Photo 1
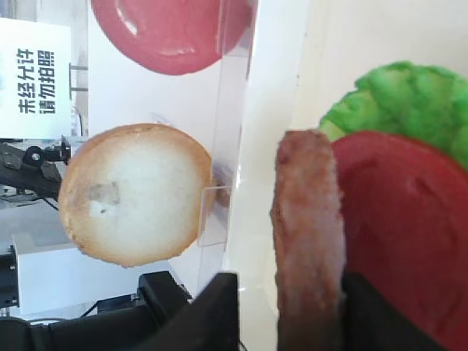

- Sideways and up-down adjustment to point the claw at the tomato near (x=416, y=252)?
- right by 41mm, then up by 3mm
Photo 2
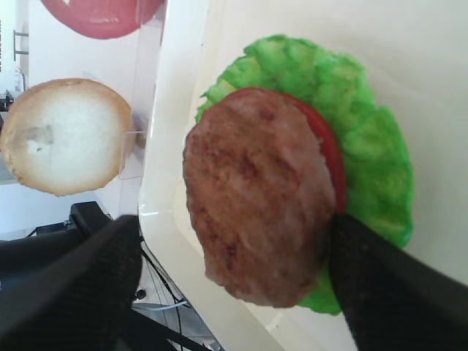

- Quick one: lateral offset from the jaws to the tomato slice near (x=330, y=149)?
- right by 36mm
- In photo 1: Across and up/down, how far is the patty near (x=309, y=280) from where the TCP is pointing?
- right by 6mm, then up by 10mm
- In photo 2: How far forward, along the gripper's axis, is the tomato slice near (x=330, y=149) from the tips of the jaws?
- 22mm
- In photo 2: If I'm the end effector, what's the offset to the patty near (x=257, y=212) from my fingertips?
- right by 8mm, then up by 7mm, then forward by 5mm
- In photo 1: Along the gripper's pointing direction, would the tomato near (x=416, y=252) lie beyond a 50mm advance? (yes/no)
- no
